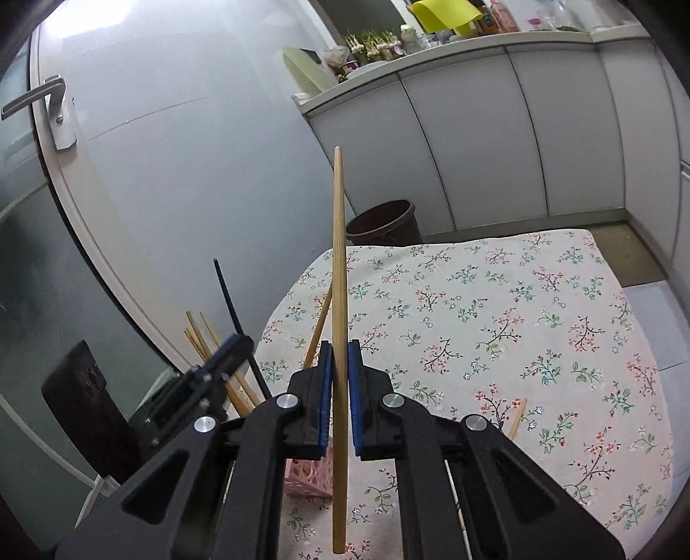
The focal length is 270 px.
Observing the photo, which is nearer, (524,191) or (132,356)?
(132,356)

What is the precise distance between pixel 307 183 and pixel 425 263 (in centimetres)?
59.2

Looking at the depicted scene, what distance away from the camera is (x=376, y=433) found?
2.71 inches

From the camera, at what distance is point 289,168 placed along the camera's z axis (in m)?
0.819

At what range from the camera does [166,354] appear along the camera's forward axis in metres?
0.340

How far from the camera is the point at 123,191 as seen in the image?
38.4 centimetres

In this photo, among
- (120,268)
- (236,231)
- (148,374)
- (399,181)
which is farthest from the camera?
(399,181)

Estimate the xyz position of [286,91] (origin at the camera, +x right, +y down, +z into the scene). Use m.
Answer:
(-0.213, -0.758, 0.825)

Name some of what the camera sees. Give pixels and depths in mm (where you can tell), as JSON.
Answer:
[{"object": "single wooden chopstick", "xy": [340, 258], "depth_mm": 142}, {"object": "grey cabinets", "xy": [518, 142], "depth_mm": 667}, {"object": "brown trash bin", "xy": [384, 222]}]

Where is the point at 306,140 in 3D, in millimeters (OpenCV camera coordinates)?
(-131, -557, 910)

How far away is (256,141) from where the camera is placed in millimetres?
702

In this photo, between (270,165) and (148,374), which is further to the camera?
(270,165)

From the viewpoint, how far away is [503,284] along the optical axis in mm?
358

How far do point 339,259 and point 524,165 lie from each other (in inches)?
37.80

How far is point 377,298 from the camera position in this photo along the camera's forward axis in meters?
0.480

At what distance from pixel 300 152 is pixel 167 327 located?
0.772m

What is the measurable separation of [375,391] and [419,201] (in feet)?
3.342

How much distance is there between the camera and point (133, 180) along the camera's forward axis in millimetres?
401
